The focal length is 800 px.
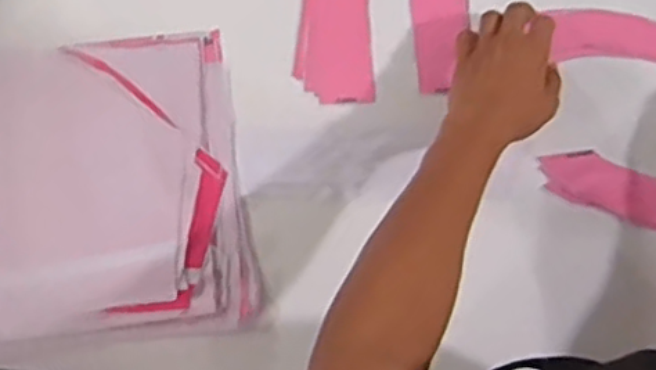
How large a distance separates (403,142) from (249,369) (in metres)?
0.24

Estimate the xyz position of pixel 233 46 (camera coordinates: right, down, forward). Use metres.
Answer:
(-0.090, -0.130, 0.759)

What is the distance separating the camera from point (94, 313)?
646 mm

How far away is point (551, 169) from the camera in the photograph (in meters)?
0.72

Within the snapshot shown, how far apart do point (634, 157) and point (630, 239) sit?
3.05 inches

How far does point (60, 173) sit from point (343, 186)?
250mm

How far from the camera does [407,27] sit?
0.76 m

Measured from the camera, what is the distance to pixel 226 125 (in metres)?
0.73

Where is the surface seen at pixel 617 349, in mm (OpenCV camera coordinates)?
(245, 140, 684)

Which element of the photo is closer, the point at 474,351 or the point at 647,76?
the point at 474,351

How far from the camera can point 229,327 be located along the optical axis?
2.157 feet

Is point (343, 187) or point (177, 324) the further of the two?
point (343, 187)

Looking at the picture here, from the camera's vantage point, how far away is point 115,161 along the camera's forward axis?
2.308 feet

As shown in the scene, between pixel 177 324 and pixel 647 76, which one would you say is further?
pixel 647 76

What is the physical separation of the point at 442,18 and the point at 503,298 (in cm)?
26.6

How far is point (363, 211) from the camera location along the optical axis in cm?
70.9

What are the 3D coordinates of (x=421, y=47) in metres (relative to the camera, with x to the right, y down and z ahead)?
(0.086, -0.127, 0.758)

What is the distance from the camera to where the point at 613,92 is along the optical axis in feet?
2.44

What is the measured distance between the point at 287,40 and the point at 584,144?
0.29m

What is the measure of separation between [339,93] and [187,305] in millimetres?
241

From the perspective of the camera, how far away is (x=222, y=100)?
735 mm
